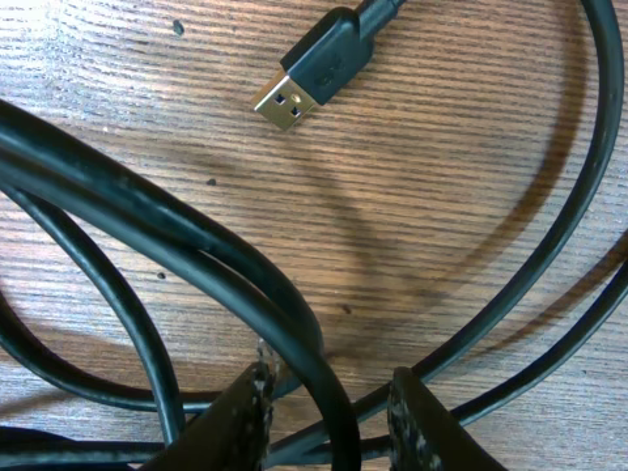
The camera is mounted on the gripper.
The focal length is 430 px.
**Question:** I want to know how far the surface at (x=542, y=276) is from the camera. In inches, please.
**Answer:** 5.1

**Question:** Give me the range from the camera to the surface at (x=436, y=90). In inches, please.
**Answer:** 4.5

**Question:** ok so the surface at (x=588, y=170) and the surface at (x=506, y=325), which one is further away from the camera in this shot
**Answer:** surface at (x=506, y=325)

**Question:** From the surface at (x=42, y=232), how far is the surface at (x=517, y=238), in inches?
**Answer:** 5.5

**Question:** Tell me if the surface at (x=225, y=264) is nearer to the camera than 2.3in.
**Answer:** No

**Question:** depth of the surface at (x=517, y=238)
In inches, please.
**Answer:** 5.0

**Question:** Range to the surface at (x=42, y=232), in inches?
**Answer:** 5.0

